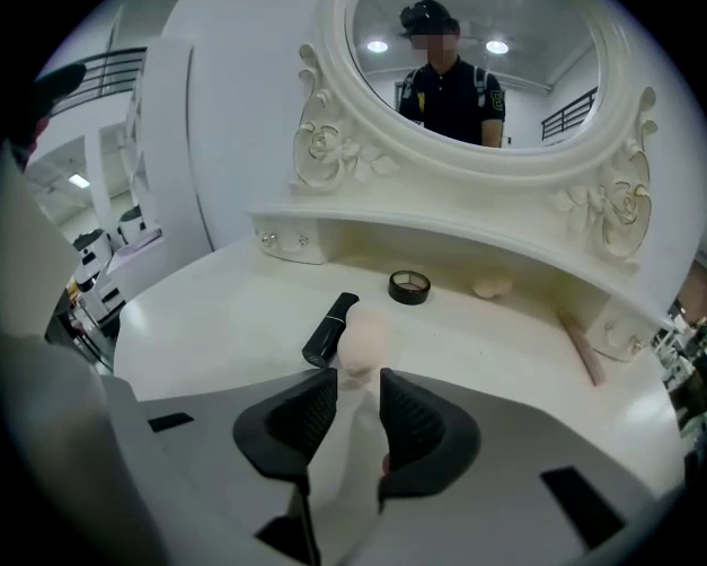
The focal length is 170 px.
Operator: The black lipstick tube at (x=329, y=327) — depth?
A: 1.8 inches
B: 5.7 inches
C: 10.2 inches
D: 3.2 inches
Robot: B
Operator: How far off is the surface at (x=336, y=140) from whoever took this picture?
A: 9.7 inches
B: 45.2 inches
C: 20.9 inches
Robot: A
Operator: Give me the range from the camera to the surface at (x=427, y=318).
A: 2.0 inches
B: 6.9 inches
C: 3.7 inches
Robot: B
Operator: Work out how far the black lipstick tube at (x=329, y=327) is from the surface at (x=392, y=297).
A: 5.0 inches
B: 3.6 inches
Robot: B
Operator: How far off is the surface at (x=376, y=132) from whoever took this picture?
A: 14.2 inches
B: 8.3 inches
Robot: B
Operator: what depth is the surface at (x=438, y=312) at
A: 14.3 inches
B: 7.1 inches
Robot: B
